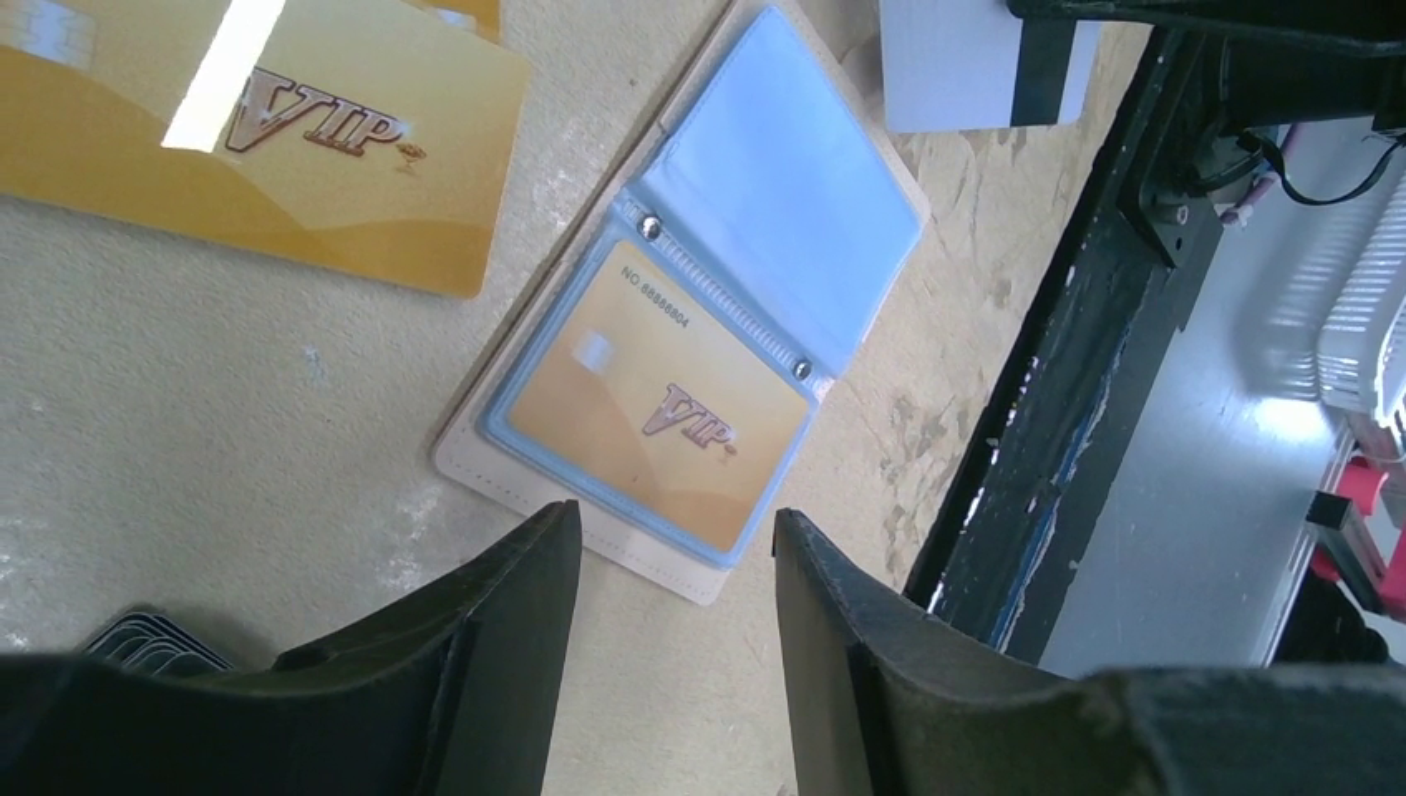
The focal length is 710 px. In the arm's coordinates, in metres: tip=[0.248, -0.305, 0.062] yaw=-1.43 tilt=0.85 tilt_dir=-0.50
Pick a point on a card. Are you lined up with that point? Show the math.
Card: at (652, 402)
Where the gripper would land if lowered straight down: (583, 469)
Gap right in the picture ~ 0.020 m
Gap up in the picture ~ 0.016 m
Picture right, in the arm's axes = (cos(yaw), sin(yaw)) = (cos(-1.43), sin(-1.43)) = (0.140, -0.990)
Picture up, in the arm's axes = (-sin(yaw), cos(yaw)) = (0.990, 0.140)
Move = gap right * picture right + gap up * picture up = 0.020 * (0.140, -0.990) + 0.016 * (0.990, 0.140) = (0.019, -0.018) m
Target = tip + move = (0.248, -0.305) + (0.019, -0.018) = (0.267, -0.323) m
Distance to move = sqrt(0.019**2 + (-0.018)**2) = 0.026 m
Lined up (within 0.02 m)? 0.026 >= 0.02, so no
